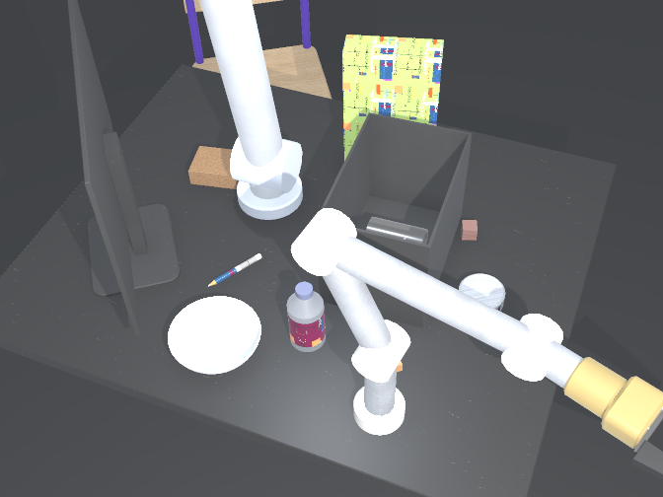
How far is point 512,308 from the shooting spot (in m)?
1.561

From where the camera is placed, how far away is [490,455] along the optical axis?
136.4 cm

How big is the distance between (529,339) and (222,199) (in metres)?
0.818

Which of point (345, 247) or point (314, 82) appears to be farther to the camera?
point (314, 82)

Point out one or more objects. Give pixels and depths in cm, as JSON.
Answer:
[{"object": "box", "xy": [390, 80], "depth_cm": 162.4}, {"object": "monitor", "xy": [115, 195], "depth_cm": 151.5}, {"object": "block", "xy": [469, 230], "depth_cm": 165.6}, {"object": "bottle", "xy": [306, 319], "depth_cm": 143.3}]

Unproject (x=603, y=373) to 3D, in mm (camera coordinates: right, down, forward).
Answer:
(364, 167, 1131)

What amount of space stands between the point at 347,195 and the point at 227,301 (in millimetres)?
299

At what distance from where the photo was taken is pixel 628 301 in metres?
2.758

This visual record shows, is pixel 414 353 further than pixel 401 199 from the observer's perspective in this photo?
No

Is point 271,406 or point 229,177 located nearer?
point 271,406

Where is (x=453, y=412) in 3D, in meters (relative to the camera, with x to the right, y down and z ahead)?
(0.205, 0.277, 1.418)

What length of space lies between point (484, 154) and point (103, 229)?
931 millimetres

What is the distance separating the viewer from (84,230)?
1721 mm

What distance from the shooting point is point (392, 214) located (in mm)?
1725

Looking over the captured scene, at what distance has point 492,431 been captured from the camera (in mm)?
1392

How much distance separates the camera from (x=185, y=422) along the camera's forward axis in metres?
2.495

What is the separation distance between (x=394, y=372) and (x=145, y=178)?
0.800 meters

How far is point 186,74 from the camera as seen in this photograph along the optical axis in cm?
206.7
